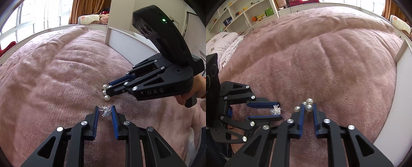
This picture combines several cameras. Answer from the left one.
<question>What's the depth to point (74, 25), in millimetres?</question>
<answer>1238</answer>
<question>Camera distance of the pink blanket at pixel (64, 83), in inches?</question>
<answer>5.6</answer>
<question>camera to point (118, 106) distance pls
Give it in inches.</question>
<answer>5.5</answer>
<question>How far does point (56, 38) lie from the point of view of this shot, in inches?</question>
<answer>10.6</answer>
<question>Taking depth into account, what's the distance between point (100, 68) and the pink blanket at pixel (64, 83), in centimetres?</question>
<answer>9.9</answer>
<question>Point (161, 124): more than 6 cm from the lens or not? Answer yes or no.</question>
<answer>yes</answer>
